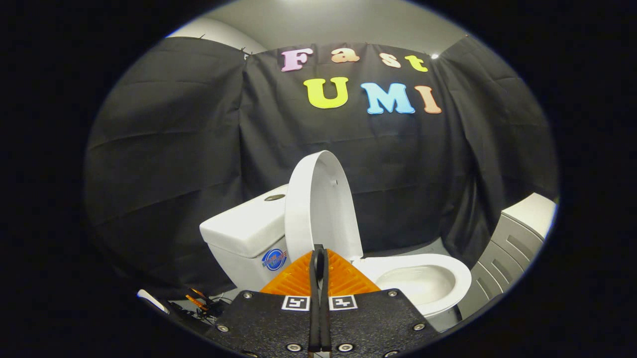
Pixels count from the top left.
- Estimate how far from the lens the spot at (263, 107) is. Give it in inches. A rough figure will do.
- The spot at (263, 107) sits about 39 in away.
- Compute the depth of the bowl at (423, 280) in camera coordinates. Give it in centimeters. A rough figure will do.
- Around 36 cm.
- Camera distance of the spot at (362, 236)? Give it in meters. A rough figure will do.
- Roughly 1.06 m.
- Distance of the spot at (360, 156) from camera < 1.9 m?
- yes
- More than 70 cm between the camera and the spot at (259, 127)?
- yes
